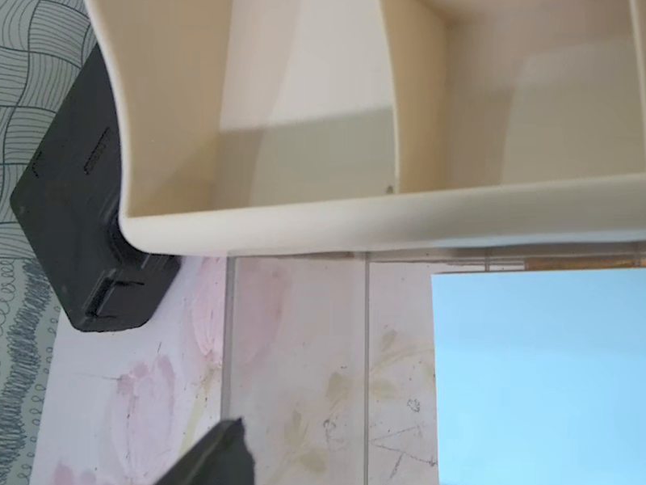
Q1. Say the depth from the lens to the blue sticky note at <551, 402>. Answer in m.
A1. 0.167 meters

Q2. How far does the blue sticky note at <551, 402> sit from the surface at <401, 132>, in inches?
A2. 4.0 inches

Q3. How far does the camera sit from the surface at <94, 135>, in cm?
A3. 55.4 centimeters

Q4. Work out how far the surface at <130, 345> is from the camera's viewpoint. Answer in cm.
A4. 59.9 centimeters

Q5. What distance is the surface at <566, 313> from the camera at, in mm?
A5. 164 millimeters

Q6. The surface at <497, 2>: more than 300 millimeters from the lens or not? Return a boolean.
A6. False

